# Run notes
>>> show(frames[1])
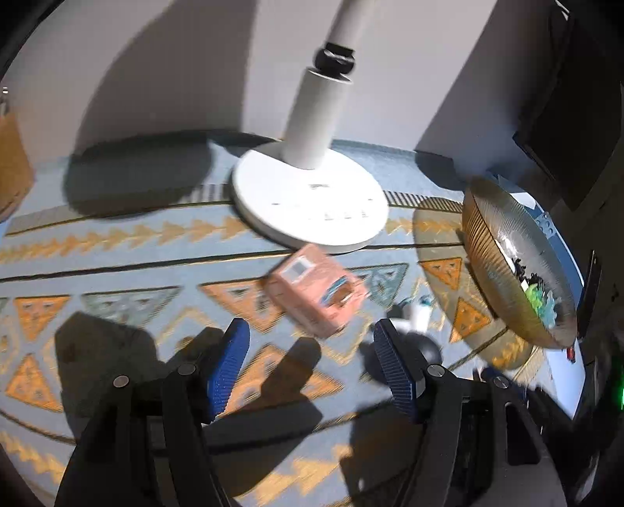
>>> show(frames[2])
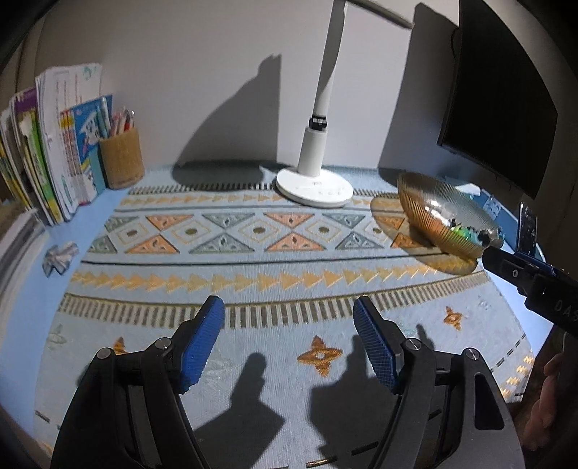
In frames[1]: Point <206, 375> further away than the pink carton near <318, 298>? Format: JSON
{"answer": false}
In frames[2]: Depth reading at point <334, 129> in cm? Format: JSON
{"answer_cm": 45.7}
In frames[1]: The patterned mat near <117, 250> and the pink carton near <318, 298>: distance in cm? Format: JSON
{"answer_cm": 16.0}
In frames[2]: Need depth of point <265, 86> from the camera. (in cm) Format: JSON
{"answer_cm": 37.4}
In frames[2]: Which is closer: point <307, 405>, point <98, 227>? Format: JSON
{"answer": "point <307, 405>"}
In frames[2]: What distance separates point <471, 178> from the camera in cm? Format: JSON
{"answer_cm": 58.8}
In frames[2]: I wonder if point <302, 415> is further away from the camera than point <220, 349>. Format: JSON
{"answer": false}
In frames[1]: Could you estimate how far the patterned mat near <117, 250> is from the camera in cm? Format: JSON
{"answer_cm": 14.4}
